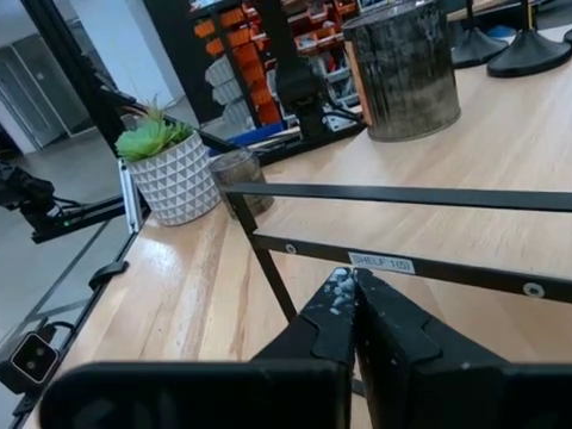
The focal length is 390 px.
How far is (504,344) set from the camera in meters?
0.28

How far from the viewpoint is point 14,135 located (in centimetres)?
514.8

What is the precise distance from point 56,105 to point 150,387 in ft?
20.56

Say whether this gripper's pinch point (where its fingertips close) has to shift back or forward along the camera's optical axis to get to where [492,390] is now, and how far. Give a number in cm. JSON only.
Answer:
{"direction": "back", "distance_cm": 7.3}

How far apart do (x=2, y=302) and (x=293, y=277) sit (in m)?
3.25

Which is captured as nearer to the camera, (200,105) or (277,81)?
(277,81)

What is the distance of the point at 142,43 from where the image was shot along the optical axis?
528.8 cm

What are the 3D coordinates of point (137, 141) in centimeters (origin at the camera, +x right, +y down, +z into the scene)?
(-23.8, -11.8, 63.7)

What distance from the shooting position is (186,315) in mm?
460

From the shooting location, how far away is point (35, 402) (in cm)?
41.8

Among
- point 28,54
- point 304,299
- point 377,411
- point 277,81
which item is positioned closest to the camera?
point 377,411

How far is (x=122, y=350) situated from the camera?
44.4 cm

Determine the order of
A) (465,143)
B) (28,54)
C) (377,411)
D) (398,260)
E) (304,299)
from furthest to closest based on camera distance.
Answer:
(28,54) > (304,299) > (465,143) > (398,260) > (377,411)

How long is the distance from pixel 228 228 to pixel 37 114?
5.76 metres

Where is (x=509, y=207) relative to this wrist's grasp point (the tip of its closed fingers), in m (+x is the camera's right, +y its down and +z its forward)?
(0.061, -0.022, 0.023)

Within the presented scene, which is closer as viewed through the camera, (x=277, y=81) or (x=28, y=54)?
(x=277, y=81)

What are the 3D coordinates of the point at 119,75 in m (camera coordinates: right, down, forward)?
(-2.265, -1.900, 5.413)

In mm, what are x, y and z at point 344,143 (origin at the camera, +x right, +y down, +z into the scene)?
(116, -138, 747)

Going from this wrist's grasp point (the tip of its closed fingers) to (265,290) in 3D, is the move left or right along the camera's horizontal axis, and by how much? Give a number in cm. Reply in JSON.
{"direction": "left", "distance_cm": 4.1}

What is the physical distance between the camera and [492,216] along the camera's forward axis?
0.18m

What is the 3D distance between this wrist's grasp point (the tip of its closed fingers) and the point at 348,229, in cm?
10.8

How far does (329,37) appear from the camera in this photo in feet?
7.94

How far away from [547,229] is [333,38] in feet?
8.28

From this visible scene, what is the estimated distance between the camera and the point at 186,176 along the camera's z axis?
2.139 ft

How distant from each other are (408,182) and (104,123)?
26.40 inches

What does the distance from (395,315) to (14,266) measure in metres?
4.10
